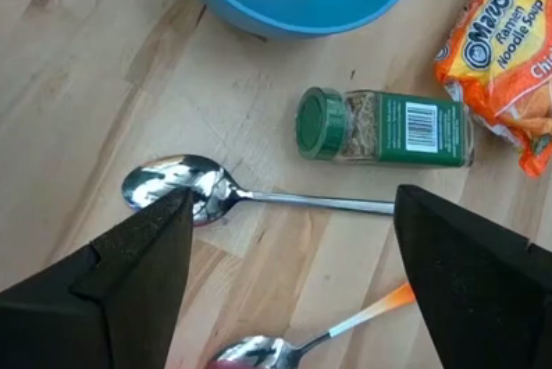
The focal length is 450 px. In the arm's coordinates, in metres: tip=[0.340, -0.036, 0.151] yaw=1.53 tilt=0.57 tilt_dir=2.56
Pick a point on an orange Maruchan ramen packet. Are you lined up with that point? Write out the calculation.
Orange Maruchan ramen packet: pixel (516, 43)
Going straight down, the gripper lands at: (187, 193)
Offset right in the picture ≈ 0.221 m
Offset up in the picture ≈ 0.100 m
Picture right, in the arm's axes = (cos(yaw), sin(yaw)) = (cos(1.53), sin(1.53)) = (0.041, 0.999)
Picture up, in the arm's axes = (-sin(yaw), cos(yaw)) = (-0.999, 0.041)
Move = offset right × picture right + offset up × picture up = 0.221 × (0.041, 0.999) + 0.100 × (-0.999, 0.041) = (-0.091, 0.225) m
New position = tip + move = (0.340, -0.036) + (-0.091, 0.225) = (0.249, 0.189) m
Length of the move = √((-0.091)² + 0.225²) = 0.243 m
Lined up (within 0.02 m)? 0.243 ≥ 0.02, so no
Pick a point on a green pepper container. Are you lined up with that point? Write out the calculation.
Green pepper container: pixel (384, 128)
Going straight down, the gripper lands at: (187, 193)
Offset right in the picture ≈ 0.108 m
Offset up in the picture ≈ 0.036 m
Picture right, in the arm's axes = (cos(yaw), sin(yaw)) = (cos(1.53), sin(1.53)) = (0.041, 0.999)
Picture up, in the arm's axes = (-sin(yaw), cos(yaw)) = (-0.999, 0.041)
Move = offset right × picture right + offset up × picture up = 0.108 × (0.041, 0.999) + 0.036 × (-0.999, 0.041) = (-0.032, 0.109) m
New position = tip + move = (0.340, -0.036) + (-0.032, 0.109) = (0.308, 0.073) m
Length of the move = √((-0.032)² + 0.109²) = 0.114 m
Lined up (within 0.02 m)? 0.114 ≥ 0.02, so no
